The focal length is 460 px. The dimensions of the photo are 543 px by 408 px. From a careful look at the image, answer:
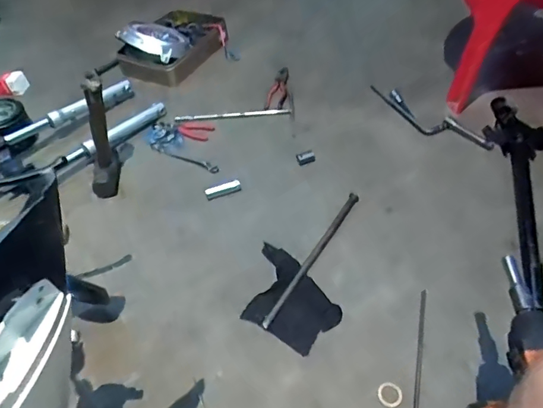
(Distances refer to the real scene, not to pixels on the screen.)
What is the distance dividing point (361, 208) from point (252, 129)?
395 millimetres

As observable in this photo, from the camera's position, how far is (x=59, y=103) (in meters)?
1.377

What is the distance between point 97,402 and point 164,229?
35.6 centimetres

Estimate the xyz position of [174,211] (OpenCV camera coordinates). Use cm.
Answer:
(-21.1, 1.6, 100.7)

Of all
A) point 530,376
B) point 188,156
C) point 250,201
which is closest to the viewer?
point 530,376

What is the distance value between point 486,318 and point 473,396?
5.23 inches

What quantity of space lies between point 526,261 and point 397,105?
0.563m

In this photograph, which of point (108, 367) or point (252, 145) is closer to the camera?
point (108, 367)

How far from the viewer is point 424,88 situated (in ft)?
3.814

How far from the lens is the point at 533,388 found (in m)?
0.376

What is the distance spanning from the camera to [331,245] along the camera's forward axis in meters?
0.899

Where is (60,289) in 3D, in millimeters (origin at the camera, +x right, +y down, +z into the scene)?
(-143, 58, 314)

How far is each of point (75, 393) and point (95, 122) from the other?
0.527 m

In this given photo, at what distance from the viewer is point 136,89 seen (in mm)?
1415

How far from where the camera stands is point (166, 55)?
4.355 feet

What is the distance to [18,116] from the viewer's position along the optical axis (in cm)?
119.6

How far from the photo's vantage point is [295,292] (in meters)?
0.841

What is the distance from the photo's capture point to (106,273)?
90.9 cm

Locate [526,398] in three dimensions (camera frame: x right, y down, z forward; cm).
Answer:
(21.1, 16.1, 38.2)

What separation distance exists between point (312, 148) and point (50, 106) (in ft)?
2.675

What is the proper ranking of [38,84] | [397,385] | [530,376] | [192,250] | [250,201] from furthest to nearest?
1. [38,84]
2. [250,201]
3. [192,250]
4. [397,385]
5. [530,376]

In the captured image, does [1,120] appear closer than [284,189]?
No

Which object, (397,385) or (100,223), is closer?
(397,385)
